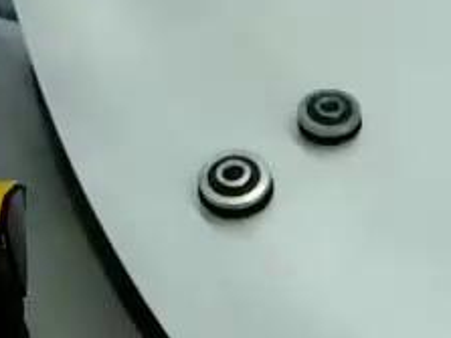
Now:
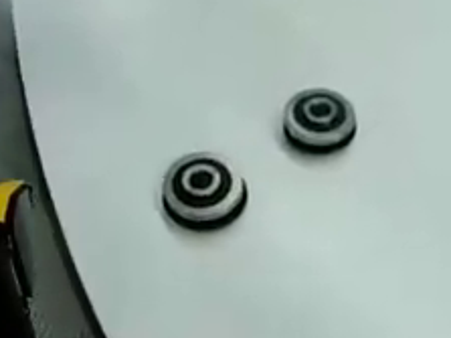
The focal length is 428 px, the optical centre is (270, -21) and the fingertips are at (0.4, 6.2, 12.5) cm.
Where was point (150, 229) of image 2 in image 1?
[188, 219]
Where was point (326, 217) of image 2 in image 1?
[345, 201]
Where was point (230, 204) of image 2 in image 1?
[259, 194]
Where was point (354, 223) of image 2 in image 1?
[371, 205]
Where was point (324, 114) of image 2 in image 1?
[333, 110]
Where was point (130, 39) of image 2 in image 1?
[143, 57]
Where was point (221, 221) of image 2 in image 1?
[252, 210]
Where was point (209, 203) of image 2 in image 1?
[241, 193]
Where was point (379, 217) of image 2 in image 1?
[392, 199]
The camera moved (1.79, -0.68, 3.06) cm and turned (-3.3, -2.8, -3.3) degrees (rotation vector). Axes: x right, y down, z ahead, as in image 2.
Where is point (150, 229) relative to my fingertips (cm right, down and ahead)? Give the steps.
Same point in image 1: (188, 219)
Lens distortion: too large to triangulate
Depth: about 18.9 cm
Right of the camera: about -6.2 cm
Down from the camera: about 13.0 cm
Offset = (right, down, depth) - fingertips = (-6.2, 13.0, 18.9) - (0.4, 6.2, 12.5) = (-6.6, 6.8, 6.4) cm
Is that point where the fingertips would close? no
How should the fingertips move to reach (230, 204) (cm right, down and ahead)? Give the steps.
Same point in image 1: (259, 194)
Lens distortion: too large to triangulate
Depth: about 18.8 cm
Right of the camera: about -2.0 cm
Down from the camera: about 11.0 cm
Offset = (right, down, depth) - fingertips = (-2.0, 11.0, 18.8) - (0.4, 6.2, 12.5) = (-2.4, 4.8, 6.3) cm
Is that point where the fingertips would close? no
